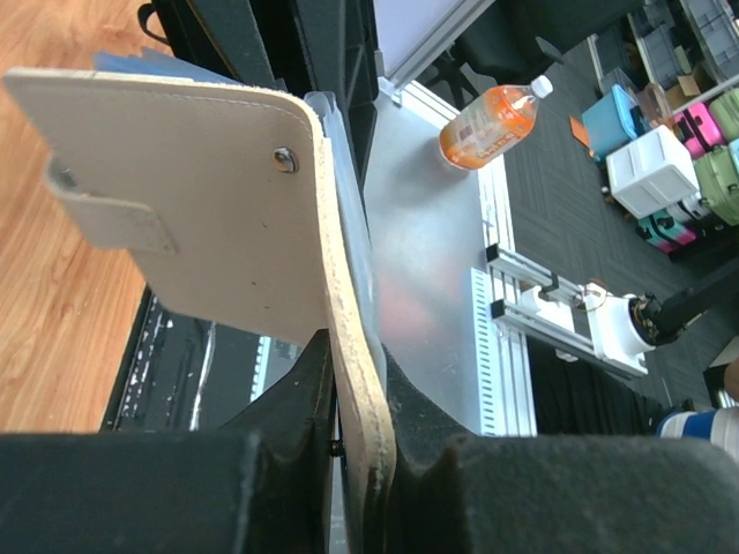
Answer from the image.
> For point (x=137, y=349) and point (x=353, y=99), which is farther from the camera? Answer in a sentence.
For point (x=137, y=349) versus point (x=353, y=99), the deeper object is point (x=137, y=349).
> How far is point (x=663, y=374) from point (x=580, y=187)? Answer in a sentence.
A straight line from point (x=663, y=374) to point (x=580, y=187) would be 137 centimetres long.
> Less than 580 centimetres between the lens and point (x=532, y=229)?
Yes
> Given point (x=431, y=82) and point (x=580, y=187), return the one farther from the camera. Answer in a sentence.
In this photo, of point (x=431, y=82) and point (x=580, y=187), the more distant one is point (x=580, y=187).
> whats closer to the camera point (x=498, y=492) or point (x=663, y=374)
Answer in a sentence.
Depth-wise, of point (x=498, y=492) and point (x=663, y=374), the nearer is point (x=498, y=492).
